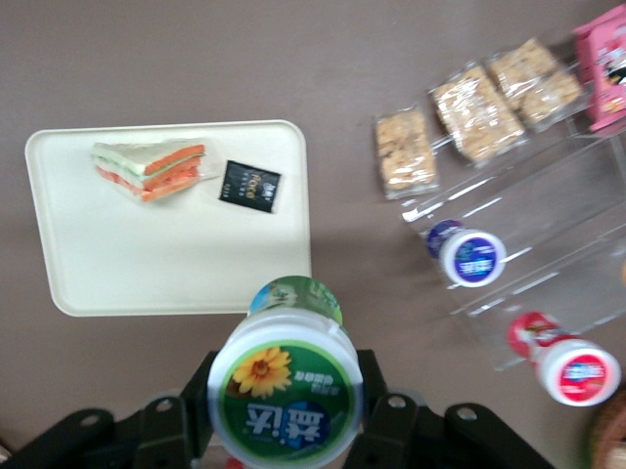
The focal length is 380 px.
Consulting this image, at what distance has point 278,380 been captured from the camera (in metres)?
0.128

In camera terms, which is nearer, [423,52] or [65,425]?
[65,425]

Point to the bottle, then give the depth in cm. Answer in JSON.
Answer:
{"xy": [286, 389], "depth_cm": 12.8}

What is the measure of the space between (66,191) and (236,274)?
0.265m

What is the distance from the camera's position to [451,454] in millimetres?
93

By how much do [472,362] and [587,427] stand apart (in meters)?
0.217

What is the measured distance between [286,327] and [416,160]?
0.372m

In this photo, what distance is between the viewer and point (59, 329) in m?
0.567

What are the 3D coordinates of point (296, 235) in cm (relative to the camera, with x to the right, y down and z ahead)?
(-2.9, 0.1, 52.9)

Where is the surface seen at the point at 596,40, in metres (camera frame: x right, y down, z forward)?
(0.307, -0.215, 0.412)

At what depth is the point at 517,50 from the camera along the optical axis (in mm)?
457

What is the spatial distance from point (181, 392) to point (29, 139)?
55.9 centimetres

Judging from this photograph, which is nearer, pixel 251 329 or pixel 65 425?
pixel 65 425

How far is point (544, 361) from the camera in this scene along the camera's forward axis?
326 mm

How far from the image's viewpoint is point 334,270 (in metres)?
0.539

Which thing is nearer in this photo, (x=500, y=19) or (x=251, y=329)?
(x=251, y=329)

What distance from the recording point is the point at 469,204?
0.514 meters

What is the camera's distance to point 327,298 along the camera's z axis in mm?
188
